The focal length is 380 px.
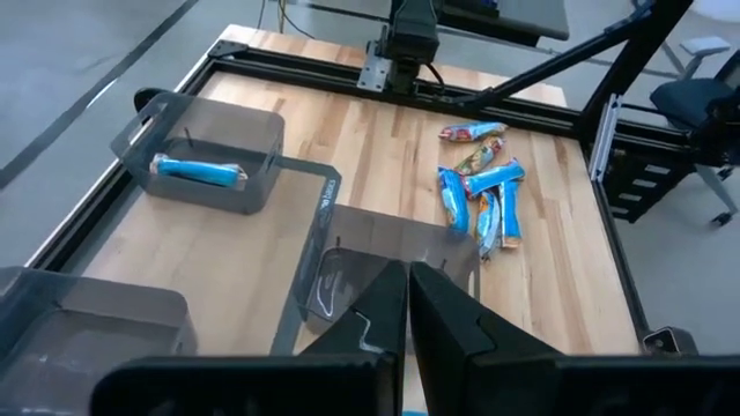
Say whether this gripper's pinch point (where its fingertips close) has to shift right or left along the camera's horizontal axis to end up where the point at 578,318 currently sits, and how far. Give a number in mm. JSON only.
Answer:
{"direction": "right", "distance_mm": 258}

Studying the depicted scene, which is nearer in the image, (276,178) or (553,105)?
(276,178)

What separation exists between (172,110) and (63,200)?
1.351 m

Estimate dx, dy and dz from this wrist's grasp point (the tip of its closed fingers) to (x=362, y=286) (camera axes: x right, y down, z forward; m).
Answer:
(-0.024, 0.076, 0.368)

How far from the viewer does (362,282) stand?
48.1 centimetres

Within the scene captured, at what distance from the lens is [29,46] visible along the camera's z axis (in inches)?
82.83

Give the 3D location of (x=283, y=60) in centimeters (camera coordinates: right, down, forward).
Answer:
(-18.0, -30.4, 75.2)

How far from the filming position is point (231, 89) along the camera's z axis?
69.3 cm

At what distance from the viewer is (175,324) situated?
16.10 inches

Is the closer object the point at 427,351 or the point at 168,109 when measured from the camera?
the point at 427,351

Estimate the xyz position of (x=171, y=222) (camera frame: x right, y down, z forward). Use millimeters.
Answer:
(-272, 15, 503)

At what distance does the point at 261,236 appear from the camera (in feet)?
1.663

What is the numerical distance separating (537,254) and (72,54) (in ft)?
8.762

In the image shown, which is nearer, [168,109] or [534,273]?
[534,273]

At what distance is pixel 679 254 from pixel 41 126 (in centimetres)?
306.4

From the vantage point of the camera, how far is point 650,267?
65.65 inches

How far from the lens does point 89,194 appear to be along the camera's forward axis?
498mm

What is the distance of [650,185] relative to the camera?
0.771 meters

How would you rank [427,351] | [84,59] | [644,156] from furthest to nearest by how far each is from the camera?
[84,59] > [644,156] > [427,351]

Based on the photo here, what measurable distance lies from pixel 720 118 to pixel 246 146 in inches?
32.82

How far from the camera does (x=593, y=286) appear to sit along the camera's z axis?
52.0 centimetres

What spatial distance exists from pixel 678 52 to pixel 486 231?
3480 millimetres

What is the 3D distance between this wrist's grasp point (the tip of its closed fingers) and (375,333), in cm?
4.6

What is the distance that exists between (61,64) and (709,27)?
4725mm

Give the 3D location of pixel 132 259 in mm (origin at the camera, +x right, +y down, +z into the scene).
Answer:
(-300, 60, 463)

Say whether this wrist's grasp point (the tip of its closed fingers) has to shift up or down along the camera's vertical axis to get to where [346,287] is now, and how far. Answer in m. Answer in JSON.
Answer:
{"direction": "down", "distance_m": 0.076}

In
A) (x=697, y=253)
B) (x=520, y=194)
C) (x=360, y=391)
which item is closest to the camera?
(x=360, y=391)
